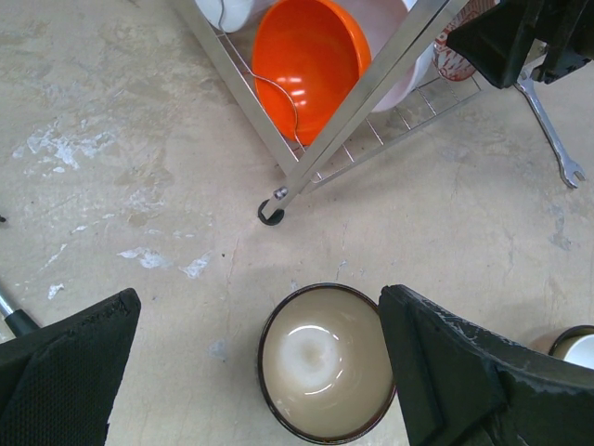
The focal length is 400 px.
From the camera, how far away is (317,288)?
301 millimetres

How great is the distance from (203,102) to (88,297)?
20.1 centimetres

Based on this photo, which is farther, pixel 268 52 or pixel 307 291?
pixel 268 52

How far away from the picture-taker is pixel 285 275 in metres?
0.357

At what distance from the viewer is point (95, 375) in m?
0.110

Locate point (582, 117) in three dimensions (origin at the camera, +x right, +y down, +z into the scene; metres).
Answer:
(0.395, -0.146, 0.558)

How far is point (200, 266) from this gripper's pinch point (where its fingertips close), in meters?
0.200

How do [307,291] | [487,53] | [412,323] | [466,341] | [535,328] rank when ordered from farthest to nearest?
1. [535,328]
2. [487,53]
3. [307,291]
4. [412,323]
5. [466,341]

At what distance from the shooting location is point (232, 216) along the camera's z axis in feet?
1.166

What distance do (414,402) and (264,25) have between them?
0.956 ft

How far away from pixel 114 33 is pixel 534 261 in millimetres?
500

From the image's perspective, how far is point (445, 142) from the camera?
1.517ft

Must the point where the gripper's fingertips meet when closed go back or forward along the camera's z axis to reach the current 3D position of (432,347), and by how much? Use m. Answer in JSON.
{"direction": "back", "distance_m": 0.038}

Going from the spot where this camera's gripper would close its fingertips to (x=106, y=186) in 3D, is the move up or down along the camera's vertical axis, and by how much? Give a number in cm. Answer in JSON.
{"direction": "up", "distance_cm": 5.7}

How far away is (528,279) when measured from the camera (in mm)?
447

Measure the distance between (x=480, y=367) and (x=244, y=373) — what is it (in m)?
0.269

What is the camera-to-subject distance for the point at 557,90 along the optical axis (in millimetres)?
556

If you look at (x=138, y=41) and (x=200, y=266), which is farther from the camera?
(x=138, y=41)

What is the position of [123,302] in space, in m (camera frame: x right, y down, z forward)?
(-0.058, 0.027, 0.132)

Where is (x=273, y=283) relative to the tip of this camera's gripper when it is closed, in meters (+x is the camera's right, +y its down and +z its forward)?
(-0.010, 0.027, 0.203)

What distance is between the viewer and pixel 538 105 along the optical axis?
529 mm

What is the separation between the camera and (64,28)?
0.353 meters

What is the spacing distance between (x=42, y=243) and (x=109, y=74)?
0.162 metres

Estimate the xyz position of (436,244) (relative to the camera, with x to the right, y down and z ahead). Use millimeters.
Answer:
(145, 23, 419)

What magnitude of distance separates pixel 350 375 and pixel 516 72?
0.278 m

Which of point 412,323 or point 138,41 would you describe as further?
point 138,41

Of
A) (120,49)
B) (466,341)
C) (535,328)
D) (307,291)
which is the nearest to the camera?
(466,341)
